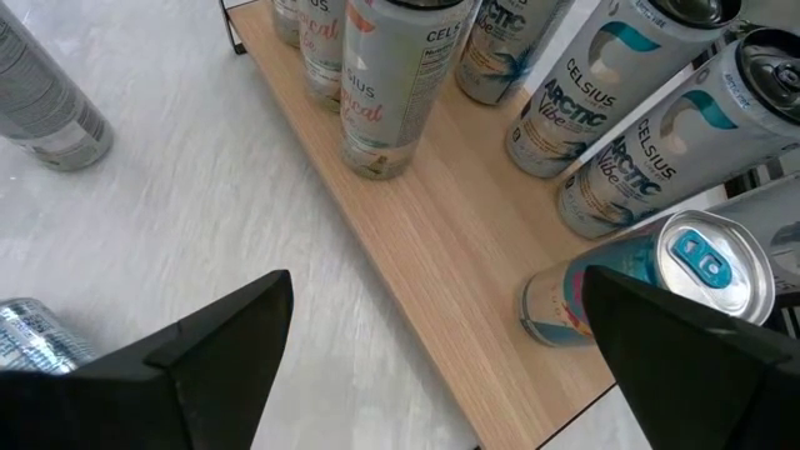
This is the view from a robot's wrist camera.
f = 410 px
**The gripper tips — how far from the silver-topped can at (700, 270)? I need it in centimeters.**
Approx. 12.5cm.

